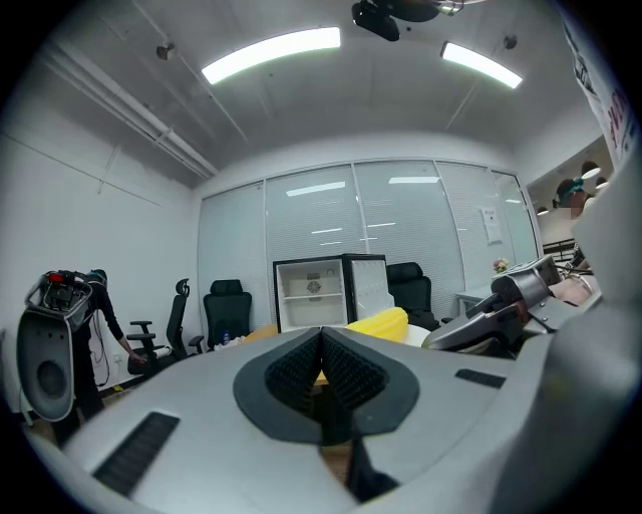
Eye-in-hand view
Prompt: Depth to the point at (267, 353), please.
Response: 0.07 m

Prompt: closer to camera: the point at (276, 287) or the point at (388, 130)?
Response: The point at (276, 287)

Prompt: Range to the point at (198, 191)?
Response: 1.88 m

Prompt: Give the depth of the point at (270, 150) relative to the camera.
Response: 1.80 m

